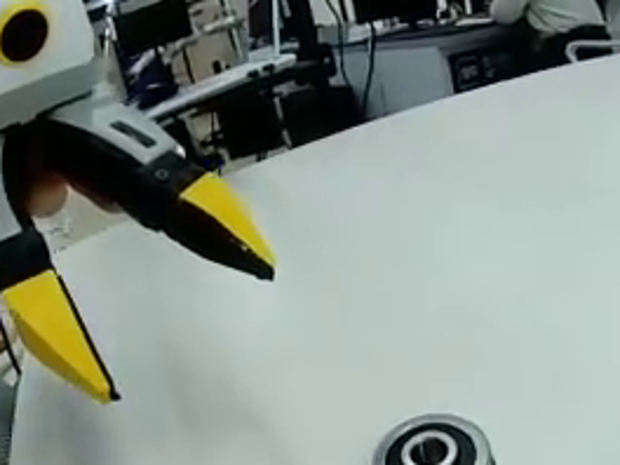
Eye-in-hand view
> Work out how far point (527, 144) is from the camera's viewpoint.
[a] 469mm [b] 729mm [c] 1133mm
a
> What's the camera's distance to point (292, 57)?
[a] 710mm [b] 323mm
a
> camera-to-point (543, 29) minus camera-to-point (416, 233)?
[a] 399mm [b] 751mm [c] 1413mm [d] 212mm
c
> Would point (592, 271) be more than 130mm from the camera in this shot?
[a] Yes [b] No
a
